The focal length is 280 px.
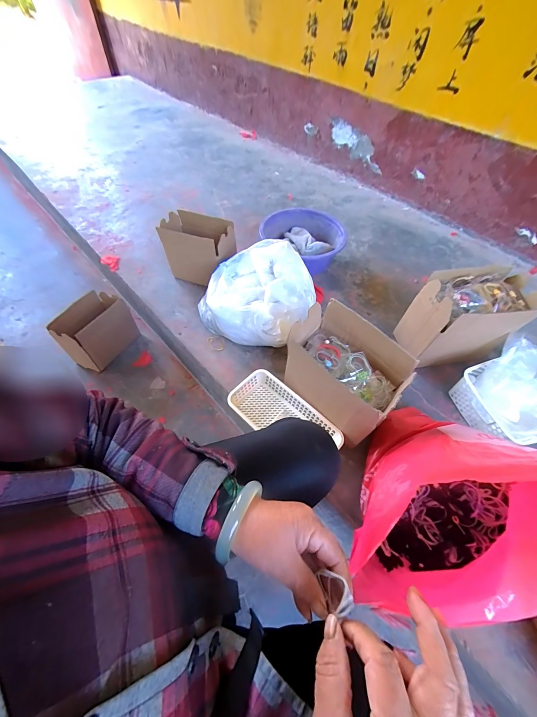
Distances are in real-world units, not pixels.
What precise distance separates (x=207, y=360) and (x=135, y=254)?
59.0cm

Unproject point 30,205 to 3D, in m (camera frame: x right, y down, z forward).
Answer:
(-1.385, -0.887, 1.627)

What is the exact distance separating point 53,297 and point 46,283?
133 mm

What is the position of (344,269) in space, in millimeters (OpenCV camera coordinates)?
(267, -313, 991)

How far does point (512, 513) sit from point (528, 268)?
3.424 feet

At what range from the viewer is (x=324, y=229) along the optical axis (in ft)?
3.392

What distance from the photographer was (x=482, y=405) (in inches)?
25.52

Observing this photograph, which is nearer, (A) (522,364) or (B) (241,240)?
(A) (522,364)

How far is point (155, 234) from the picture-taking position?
1044mm

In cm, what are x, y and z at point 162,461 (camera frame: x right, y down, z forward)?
(-10.8, 10.5, 28.6)

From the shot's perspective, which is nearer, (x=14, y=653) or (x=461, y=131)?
(x=14, y=653)

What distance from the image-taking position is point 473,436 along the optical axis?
1.708 feet

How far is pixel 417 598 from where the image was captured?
203mm

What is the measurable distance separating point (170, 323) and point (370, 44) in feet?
4.046

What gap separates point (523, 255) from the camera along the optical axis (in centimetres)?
107.1

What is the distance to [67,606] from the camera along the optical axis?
0.526ft

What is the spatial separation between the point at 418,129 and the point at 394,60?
9.36 inches

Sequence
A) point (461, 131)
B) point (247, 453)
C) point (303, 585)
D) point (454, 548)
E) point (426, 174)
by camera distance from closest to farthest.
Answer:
point (303, 585) < point (247, 453) < point (454, 548) < point (461, 131) < point (426, 174)

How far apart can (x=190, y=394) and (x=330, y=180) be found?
1222 mm

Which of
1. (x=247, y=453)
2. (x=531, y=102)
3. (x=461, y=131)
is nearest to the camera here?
(x=247, y=453)

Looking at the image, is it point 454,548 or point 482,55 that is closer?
point 454,548

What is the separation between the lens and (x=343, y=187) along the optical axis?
1.352 metres

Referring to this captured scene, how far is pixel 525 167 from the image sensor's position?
941 mm
